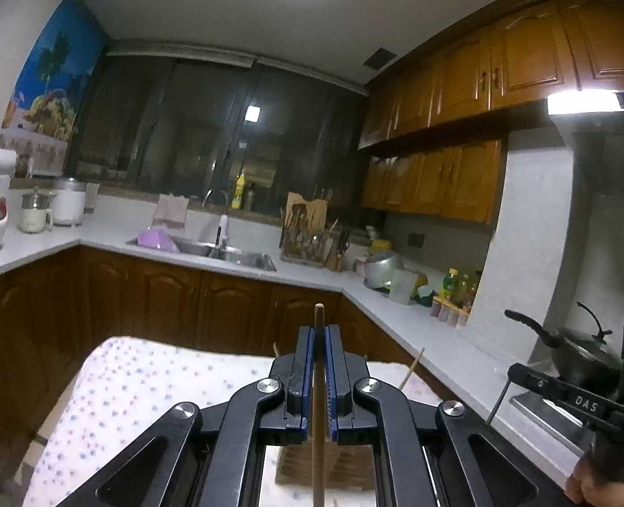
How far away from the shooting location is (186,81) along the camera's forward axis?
165.4 centimetres

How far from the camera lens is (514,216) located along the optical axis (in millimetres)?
818

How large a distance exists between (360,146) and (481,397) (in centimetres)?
182.8

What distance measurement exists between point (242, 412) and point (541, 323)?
0.967 meters

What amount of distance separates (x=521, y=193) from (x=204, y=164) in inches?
74.69

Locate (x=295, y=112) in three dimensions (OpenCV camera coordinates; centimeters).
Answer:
(-12.9, -108.6, 191.5)

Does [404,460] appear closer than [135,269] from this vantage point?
Yes

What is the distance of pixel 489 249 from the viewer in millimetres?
924

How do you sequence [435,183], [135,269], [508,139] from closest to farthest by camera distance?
[508,139]
[135,269]
[435,183]

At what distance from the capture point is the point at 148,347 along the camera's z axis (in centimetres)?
52.0

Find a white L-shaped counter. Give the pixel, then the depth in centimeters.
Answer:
(400, 323), 101.3 centimeters

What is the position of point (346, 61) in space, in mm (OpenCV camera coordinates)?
(244, -1397, 1626)

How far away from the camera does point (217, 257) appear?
1474mm

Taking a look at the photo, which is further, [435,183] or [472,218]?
[435,183]

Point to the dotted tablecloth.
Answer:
(151, 389)

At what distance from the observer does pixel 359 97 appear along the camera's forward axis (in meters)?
1.996

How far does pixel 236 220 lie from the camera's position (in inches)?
68.94

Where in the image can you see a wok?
(583, 354)

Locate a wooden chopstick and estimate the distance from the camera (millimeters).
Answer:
(318, 438), 101 millimeters

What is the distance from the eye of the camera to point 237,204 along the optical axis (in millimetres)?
1751

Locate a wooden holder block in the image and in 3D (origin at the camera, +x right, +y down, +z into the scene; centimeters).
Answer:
(294,465), at (-2.5, 27.8, 28.3)

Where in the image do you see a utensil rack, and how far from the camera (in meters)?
(305, 234), 1.720 meters

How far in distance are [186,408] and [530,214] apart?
3.550 feet
